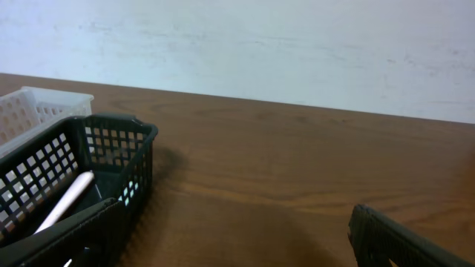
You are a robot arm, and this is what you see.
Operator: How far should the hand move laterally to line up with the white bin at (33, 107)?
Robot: Left: 31.1 centimetres.
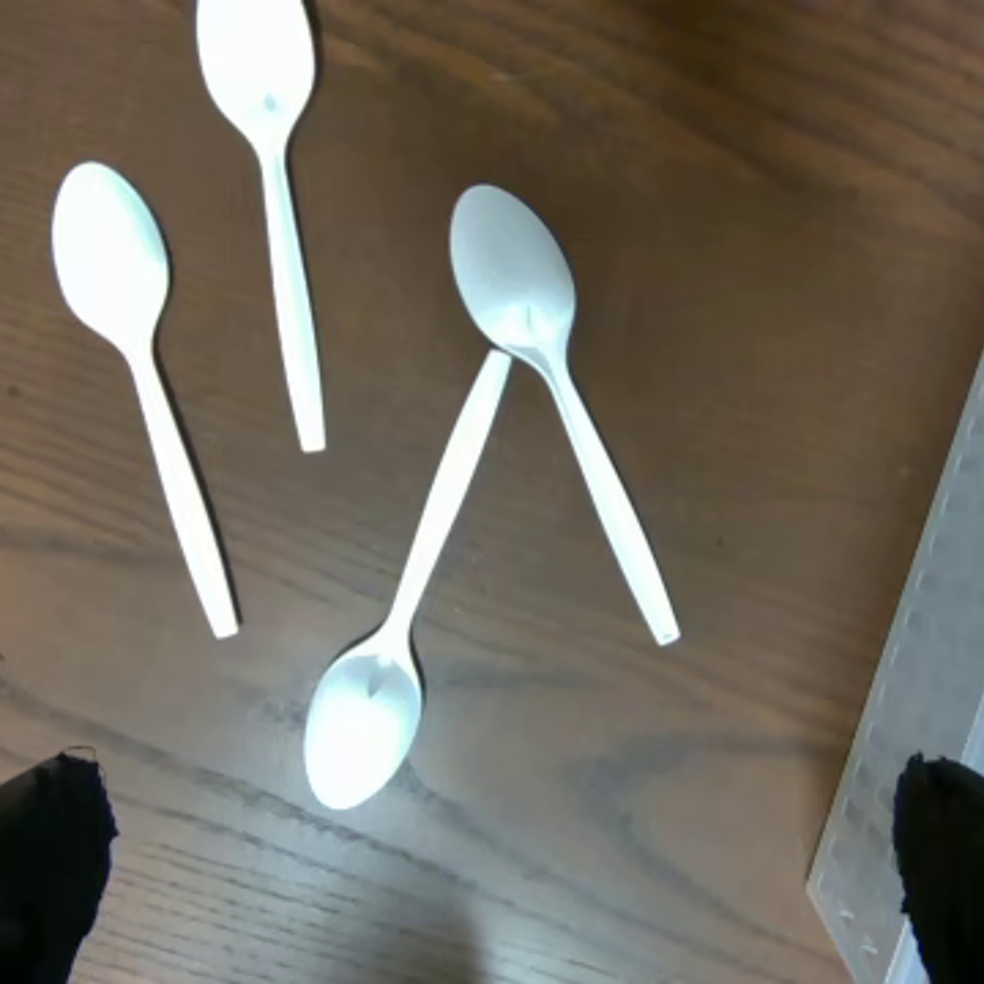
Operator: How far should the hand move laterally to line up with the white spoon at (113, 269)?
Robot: Left: 12.8 centimetres.
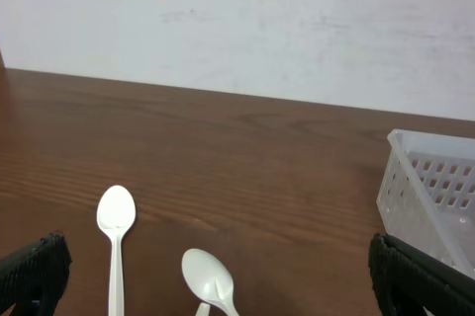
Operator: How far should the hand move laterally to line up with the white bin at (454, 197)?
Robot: Right: 25.8 centimetres.
